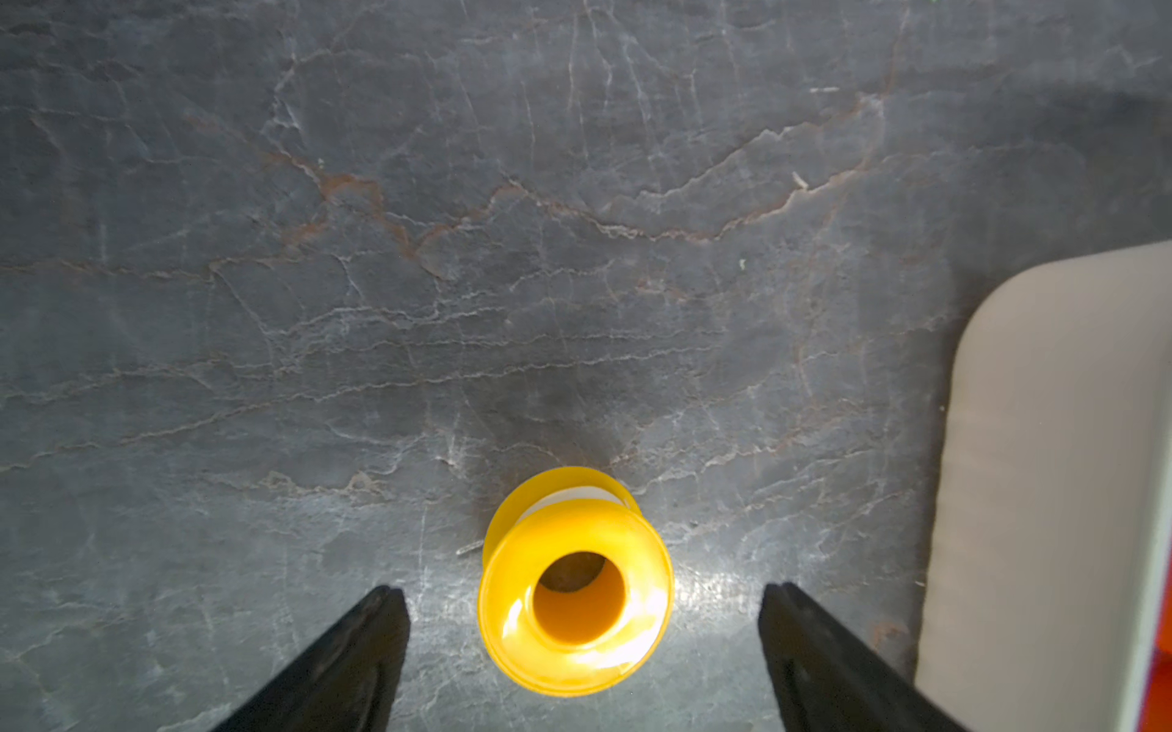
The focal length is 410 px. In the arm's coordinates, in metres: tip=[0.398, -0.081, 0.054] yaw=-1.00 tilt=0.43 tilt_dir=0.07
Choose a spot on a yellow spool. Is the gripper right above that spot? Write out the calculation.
Yellow spool: pixel (574, 609)
Going straight down, the gripper lands at: (566, 552)
Gap right in the image ~ 0.005 m
Gap up in the image ~ -0.026 m
Image right, in the arm's axes = (cos(yaw), sin(yaw)) = (cos(-1.00), sin(-1.00)) = (0.540, -0.841)
Image up, in the arm's axes = (-sin(yaw), cos(yaw)) = (0.841, 0.540)
Move = gap right * image right + gap up * image up = 0.005 * (0.540, -0.841) + (-0.026) * (0.841, 0.540) = (-0.019, -0.018) m
Target = tip + move = (0.398, -0.081) + (-0.019, -0.018) = (0.379, -0.099) m
Length of the move = sqrt((-0.019)**2 + (-0.018)**2) = 0.026 m
Lined up (within 0.02 m)? 0.026 >= 0.02, so no
